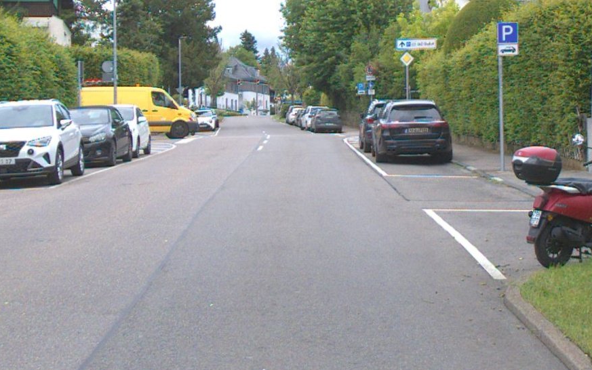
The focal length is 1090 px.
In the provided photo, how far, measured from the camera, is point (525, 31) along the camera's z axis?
979 inches

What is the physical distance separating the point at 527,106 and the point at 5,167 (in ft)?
40.7

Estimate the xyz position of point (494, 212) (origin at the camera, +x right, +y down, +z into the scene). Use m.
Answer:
(2.72, 0.36, 15.01)

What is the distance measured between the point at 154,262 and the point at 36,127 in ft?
34.8

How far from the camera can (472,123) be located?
34.0 metres

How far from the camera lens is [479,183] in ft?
66.1

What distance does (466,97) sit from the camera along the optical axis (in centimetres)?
3499

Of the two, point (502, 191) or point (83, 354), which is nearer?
point (83, 354)

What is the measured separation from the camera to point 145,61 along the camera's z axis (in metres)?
66.8

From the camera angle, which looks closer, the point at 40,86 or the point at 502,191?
the point at 502,191

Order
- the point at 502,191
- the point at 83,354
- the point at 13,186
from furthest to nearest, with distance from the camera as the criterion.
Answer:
the point at 13,186, the point at 502,191, the point at 83,354

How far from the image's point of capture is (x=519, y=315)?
818 centimetres

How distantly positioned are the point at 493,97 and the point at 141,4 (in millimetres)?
48514

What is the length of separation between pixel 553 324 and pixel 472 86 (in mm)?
26244

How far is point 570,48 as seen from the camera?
71.5 ft

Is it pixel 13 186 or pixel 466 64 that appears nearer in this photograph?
pixel 13 186

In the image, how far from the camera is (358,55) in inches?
3020

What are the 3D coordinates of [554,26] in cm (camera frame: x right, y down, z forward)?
(552, -321, 2305)

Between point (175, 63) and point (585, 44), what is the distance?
60.0m

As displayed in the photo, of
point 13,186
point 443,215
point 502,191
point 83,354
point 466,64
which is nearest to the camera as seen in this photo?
point 83,354

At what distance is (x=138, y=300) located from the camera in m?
8.46

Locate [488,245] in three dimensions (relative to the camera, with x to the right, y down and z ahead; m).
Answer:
(2.05, 0.61, 11.67)

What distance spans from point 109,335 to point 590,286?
12.2ft
